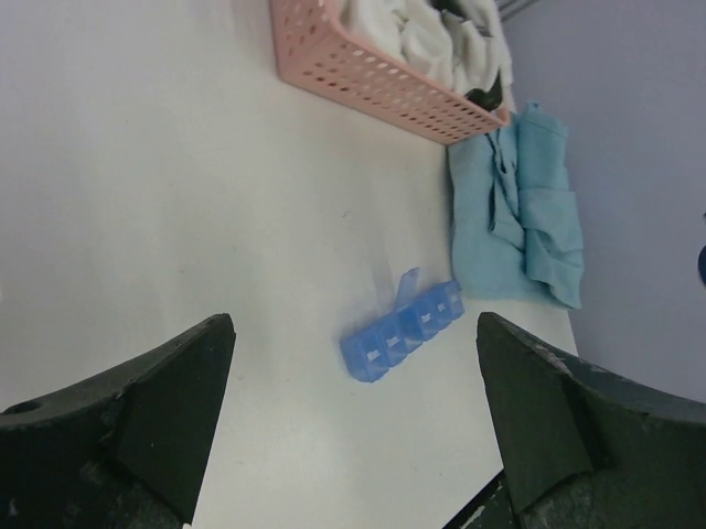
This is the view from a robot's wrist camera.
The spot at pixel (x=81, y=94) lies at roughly 25.3 cm from the camera.
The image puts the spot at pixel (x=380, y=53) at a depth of 35.1 cm.
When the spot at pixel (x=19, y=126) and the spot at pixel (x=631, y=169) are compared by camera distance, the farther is the spot at pixel (x=631, y=169).
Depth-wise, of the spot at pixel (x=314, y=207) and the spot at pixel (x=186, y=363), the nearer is the spot at pixel (x=186, y=363).
